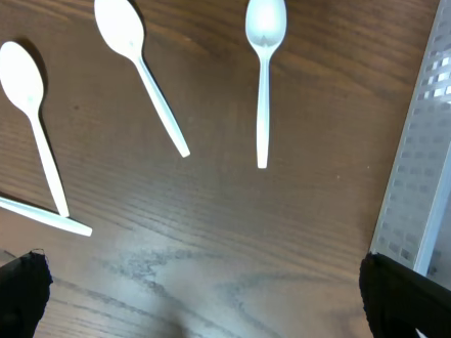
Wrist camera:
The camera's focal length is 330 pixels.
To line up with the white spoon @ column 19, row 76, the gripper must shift left.
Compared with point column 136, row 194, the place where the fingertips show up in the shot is lower.
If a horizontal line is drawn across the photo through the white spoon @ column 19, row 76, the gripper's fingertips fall below it.
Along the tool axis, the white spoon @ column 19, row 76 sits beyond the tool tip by 0.235 meters.
